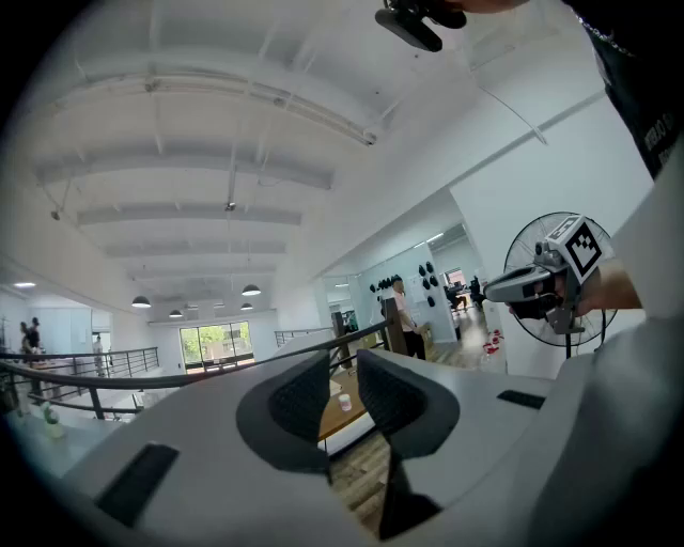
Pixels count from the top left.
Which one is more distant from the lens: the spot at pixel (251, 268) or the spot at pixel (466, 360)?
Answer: The spot at pixel (251, 268)
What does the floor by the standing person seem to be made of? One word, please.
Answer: Wood
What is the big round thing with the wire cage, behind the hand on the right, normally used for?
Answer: Blowing air to cool people
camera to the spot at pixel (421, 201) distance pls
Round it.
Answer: 5 feet
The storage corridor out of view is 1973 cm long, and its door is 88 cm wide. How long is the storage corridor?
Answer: 1973 cm
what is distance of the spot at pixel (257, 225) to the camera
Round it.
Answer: 12 feet
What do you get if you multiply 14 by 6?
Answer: Multiplying 14 by 6 gives 84.
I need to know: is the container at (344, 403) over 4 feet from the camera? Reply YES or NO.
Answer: NO
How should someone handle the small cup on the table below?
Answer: Grip it gently around its sides and keep it upright so nothing spills.
